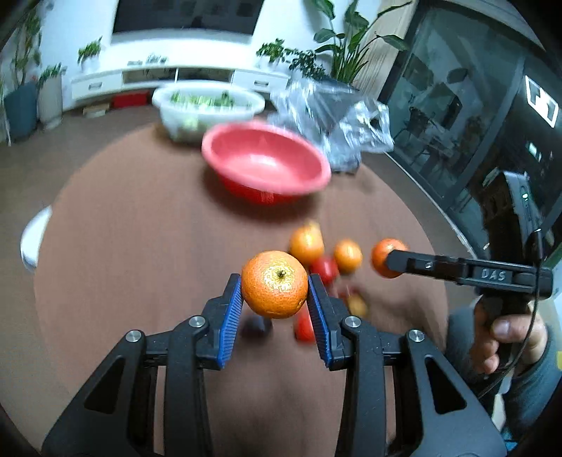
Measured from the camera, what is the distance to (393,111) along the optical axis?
2289 mm

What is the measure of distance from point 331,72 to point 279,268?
242.2 cm

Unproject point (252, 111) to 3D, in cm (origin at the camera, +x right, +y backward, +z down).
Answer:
(-3.8, -34.4, -20.2)

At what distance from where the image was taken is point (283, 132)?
0.370 metres

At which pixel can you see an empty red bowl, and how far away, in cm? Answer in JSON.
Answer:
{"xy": [266, 162], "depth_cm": 38.2}

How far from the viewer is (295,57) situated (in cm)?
160.8

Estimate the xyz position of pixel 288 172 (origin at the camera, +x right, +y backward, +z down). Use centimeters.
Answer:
(2.5, -37.2, -9.3)

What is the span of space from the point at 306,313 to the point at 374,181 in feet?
1.344

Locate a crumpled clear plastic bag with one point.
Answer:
[337,116]

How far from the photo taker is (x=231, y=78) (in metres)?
1.550

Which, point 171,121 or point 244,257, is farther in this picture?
point 171,121

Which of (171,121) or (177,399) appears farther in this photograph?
(171,121)

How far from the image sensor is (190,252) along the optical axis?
22.4 centimetres

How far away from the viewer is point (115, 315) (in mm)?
151

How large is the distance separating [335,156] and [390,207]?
17.0 centimetres

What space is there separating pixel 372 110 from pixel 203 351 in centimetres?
48.1

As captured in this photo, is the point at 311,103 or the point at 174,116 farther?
the point at 311,103

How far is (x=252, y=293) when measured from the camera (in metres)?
0.104

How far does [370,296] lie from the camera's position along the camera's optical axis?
246 mm
